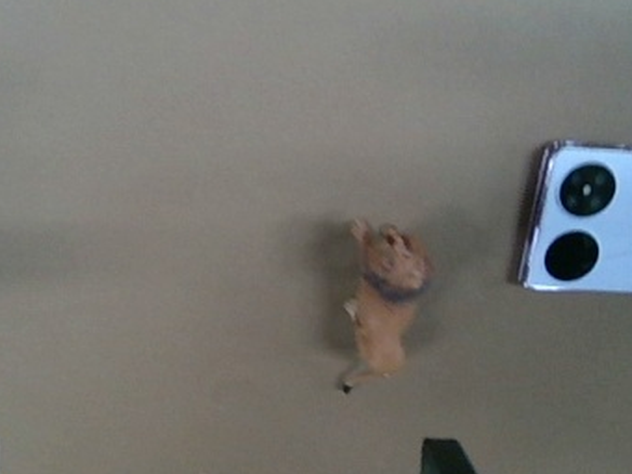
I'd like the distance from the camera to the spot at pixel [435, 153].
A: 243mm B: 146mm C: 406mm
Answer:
C
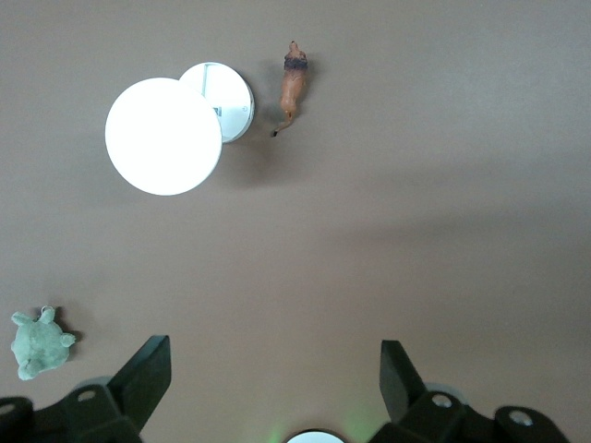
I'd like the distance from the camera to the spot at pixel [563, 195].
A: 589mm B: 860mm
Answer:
A
